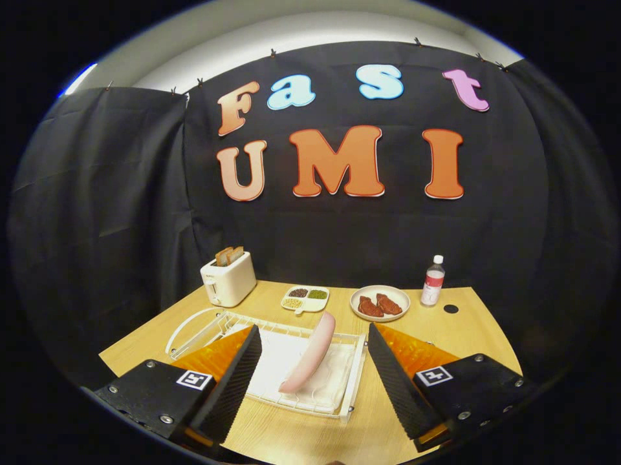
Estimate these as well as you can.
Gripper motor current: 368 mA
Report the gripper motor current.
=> The gripper motor current is 368 mA.
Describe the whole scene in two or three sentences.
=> A light wooden table stands in front of black curtains decorated with large colourful letters reading "Fast UMI". On the table are a white toaster with bread in it, a small divided dish of food, a plate with browned pieces of food, a bottle, and a white wire rack with a long pink object on it. Two dark gripper jaws with orange parts reach in from the bottom of the view.
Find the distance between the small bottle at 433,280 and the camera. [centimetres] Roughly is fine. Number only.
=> 54
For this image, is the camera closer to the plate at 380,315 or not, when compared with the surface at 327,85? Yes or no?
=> yes
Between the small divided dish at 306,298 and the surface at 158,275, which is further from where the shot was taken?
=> surface at 158,275
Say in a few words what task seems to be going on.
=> Picking up the long pink object
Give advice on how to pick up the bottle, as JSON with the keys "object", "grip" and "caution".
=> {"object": "bottle", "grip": "close the jaws gently around the middle of its body and keep it upright", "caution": "avoid squeezing hard, as the plastic may buckle, and avoid knocking it over"}
